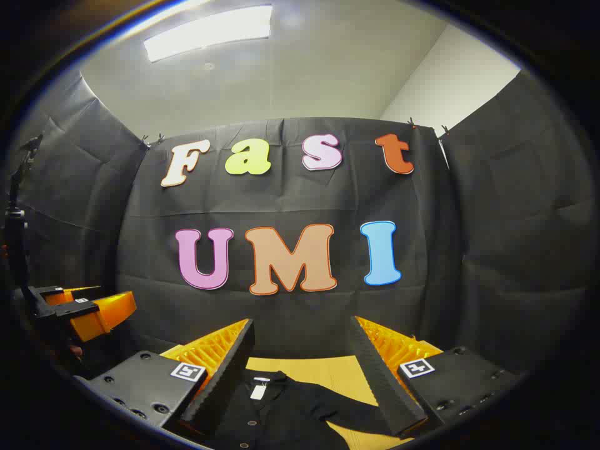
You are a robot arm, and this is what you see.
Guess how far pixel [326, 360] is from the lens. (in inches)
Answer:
27.0 inches.
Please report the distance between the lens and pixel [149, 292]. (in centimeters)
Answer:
72.8 centimeters.
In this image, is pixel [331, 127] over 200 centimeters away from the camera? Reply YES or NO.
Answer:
NO.
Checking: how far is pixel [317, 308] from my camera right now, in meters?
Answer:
0.770 meters.
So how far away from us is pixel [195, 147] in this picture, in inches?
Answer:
38.2 inches.
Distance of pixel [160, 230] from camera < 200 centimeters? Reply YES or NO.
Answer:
YES.
